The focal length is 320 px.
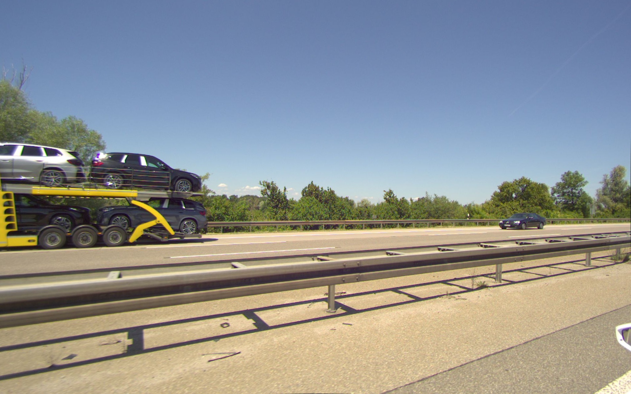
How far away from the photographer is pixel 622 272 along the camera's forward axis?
7208 millimetres

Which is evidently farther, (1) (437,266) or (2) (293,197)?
(2) (293,197)

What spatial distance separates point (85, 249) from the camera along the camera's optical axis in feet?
35.8

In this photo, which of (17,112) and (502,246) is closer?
(502,246)

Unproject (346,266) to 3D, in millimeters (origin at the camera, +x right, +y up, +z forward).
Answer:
(384, -853, 4296)

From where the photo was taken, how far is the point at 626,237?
30.5 feet

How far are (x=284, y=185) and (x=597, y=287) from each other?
903 inches

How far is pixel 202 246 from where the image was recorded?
38.8ft

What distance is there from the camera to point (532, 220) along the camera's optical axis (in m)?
29.0

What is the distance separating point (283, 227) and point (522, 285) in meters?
20.9

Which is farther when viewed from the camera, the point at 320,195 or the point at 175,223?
the point at 320,195

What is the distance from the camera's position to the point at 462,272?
7258 millimetres

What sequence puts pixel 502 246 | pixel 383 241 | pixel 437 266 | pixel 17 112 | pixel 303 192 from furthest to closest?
1. pixel 303 192
2. pixel 17 112
3. pixel 383 241
4. pixel 502 246
5. pixel 437 266

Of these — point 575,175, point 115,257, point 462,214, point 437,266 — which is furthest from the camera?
point 575,175

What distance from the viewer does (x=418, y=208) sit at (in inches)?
1311

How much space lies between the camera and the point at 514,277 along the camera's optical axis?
661 cm

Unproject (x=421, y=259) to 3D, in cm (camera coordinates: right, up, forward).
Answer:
(163, -91, 509)

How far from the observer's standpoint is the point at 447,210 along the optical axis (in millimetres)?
37319

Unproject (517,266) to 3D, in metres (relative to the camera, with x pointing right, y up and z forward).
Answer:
(4.90, -1.58, 7.97)

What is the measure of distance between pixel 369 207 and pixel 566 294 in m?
25.7

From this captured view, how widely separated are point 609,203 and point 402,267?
87.5 m

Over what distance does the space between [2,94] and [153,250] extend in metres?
19.5

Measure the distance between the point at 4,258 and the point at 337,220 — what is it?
1999 centimetres
